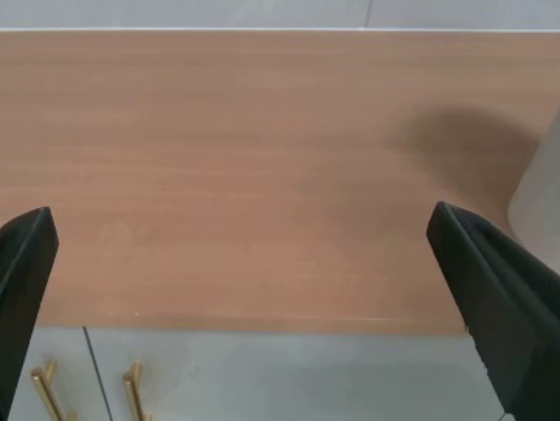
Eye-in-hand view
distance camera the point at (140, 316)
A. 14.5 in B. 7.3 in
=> A
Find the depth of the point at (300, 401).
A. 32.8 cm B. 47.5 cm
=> B
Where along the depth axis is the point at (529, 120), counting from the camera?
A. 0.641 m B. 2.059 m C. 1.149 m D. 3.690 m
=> A
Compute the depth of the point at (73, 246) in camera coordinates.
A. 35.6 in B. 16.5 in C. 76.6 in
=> B
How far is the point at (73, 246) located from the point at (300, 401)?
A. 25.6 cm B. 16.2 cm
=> A
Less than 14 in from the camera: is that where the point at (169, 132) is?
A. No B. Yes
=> A
